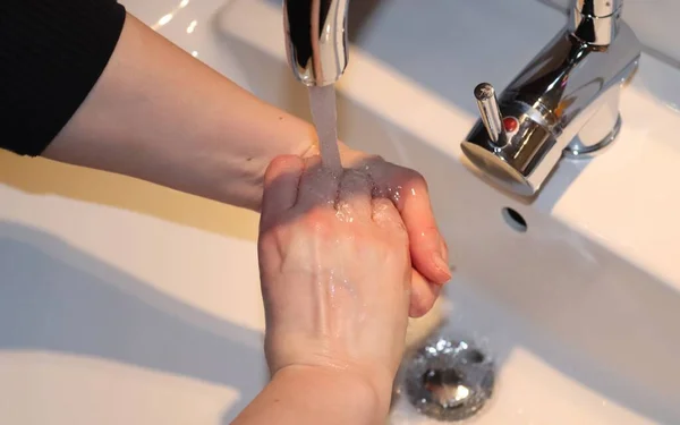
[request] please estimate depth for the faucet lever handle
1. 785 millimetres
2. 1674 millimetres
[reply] 1.
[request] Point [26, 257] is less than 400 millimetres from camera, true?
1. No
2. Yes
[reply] 1.
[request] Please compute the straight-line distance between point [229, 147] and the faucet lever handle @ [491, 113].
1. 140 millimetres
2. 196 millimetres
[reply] 2.
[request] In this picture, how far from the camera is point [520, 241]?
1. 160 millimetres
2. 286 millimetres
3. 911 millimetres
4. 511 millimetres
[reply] 3.
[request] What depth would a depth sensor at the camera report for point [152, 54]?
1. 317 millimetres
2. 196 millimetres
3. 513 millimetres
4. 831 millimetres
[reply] 4.
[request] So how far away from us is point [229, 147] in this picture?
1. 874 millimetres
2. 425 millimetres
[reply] 1.
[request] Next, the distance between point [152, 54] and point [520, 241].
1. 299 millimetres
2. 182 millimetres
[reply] 1.
